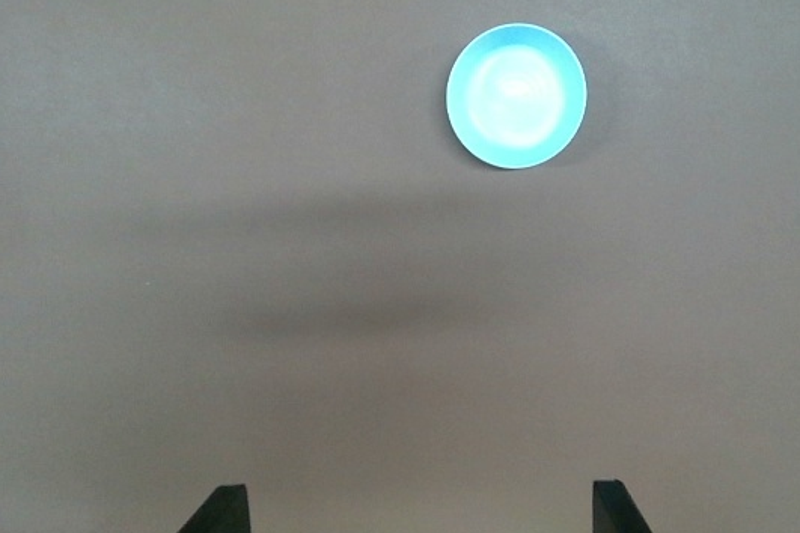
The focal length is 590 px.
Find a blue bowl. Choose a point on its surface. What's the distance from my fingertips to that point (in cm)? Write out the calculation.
Where the fingertips would meet: pixel (421, 491), depth ≈ 16.4 cm
Blue bowl: pixel (517, 95), depth ≈ 53.6 cm
Forward = object depth − fingertip depth = 53.6 − 16.4 = 37.2 cm
Right of the fingertips ≈ 6.3 cm
Down from the fingertips ≈ -22.9 cm
Straight-line distance = √(forward² + right² + down²) = √(37.2² + 6.3² + (-22.9)²) = 44.1 cm
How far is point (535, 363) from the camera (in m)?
0.61
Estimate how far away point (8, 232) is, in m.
0.61
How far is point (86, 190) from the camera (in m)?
0.59
